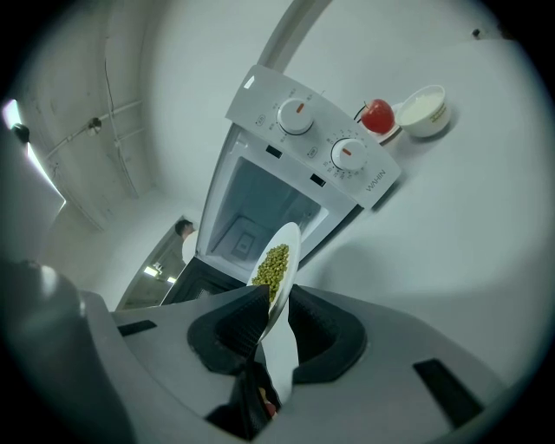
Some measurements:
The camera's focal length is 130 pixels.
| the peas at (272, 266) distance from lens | 14.3 cm. |
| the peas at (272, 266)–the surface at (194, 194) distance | 229.8 cm. |
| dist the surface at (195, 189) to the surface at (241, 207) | 179.1 cm. |
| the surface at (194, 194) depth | 193.8 cm. |
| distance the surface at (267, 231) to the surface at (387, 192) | 46.1 cm. |
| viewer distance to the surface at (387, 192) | 17.0 cm. |
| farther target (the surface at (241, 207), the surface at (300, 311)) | The surface at (241, 207). |
